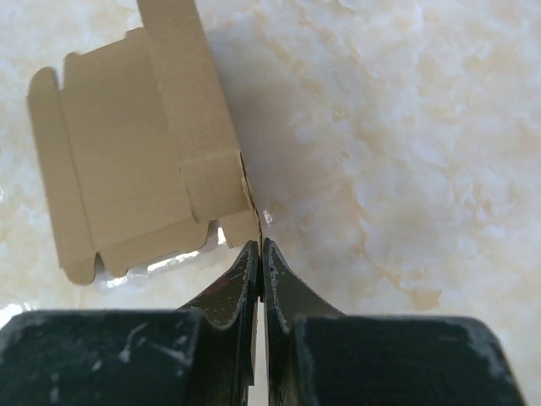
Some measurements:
Operator: how far away is point (184, 19) from the camera in this shot
Answer in centimeters. Format: JSON
Robot: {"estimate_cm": 13.9}
Operator: For the log: distance between point (13, 126) and point (176, 30) in centimeters? Format: JSON
Robot: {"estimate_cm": 17.5}
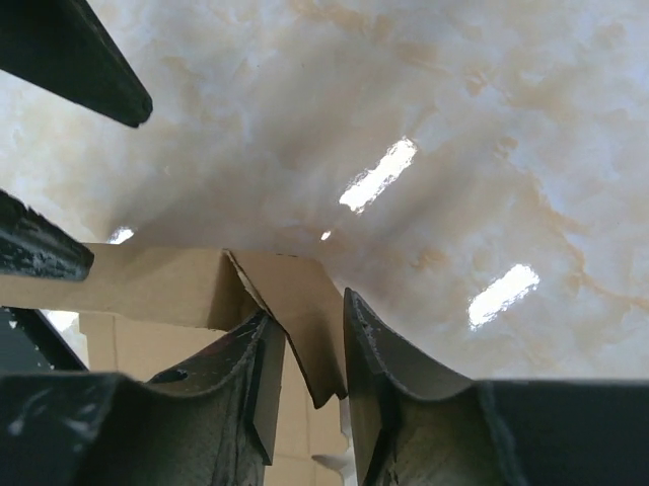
Operator: how far away is point (107, 276) from the camera in this shot
Answer in centimeters. Format: JSON
Robot: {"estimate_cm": 12.7}
Operator: For the log: distance between point (136, 134) and point (107, 276) in centimeters? Format: JSON
Robot: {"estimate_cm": 11.3}
